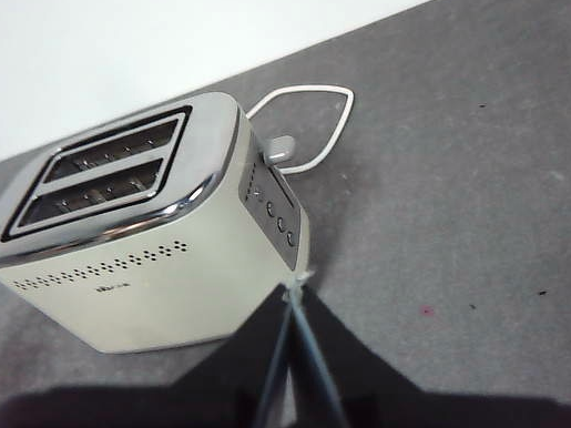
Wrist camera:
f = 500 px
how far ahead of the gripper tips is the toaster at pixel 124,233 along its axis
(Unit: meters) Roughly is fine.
Still 0.21 m.
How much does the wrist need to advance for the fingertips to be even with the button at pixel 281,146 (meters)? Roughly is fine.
About 0.30 m, forward only.
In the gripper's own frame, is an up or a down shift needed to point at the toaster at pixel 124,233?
You'd move down.
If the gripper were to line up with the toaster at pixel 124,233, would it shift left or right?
My answer: left.
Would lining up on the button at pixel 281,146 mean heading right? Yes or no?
No
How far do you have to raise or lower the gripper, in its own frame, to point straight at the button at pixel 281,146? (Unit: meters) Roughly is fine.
You'd move 0.04 m down.
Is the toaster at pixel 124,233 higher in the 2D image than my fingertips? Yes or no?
Yes.
